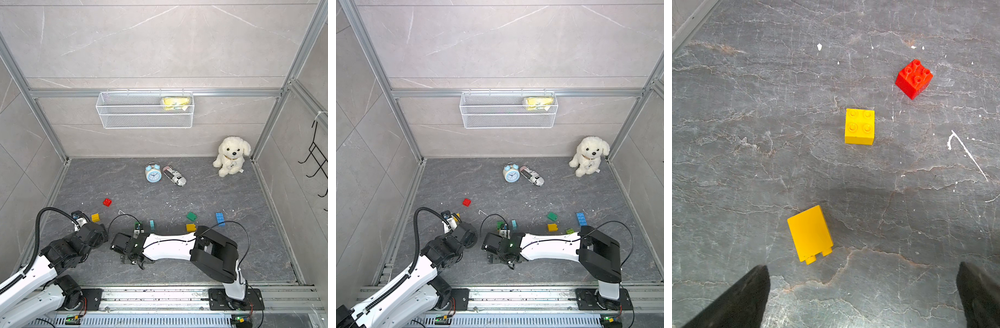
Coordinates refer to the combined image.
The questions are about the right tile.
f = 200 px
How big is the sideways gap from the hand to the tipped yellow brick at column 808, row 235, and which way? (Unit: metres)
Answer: left by 0.050
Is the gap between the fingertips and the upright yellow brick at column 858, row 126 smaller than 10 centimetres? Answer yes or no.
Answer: No
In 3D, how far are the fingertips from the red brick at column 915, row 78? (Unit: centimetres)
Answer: 21.3
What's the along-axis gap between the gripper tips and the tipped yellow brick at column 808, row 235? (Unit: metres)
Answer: 0.073
